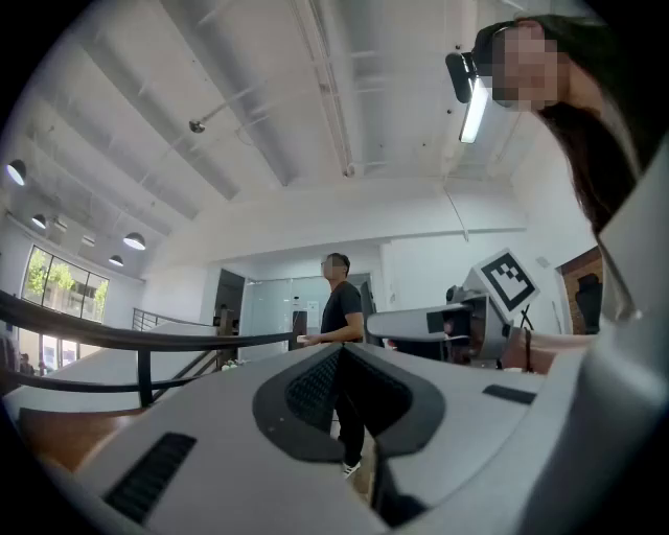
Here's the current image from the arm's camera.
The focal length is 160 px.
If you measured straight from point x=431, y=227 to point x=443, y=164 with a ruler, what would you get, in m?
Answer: ~1.205 meters
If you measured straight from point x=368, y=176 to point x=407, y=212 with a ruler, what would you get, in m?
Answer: ~0.981 meters
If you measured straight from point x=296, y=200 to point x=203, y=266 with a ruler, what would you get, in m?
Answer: ~2.517 meters
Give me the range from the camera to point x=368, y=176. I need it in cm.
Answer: Point x=368, y=176 sits about 242.4 centimeters away.
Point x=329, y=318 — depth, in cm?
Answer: It's about 106.4 centimeters away.
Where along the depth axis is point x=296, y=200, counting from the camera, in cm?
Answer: The camera is 252.4 centimeters from point x=296, y=200.
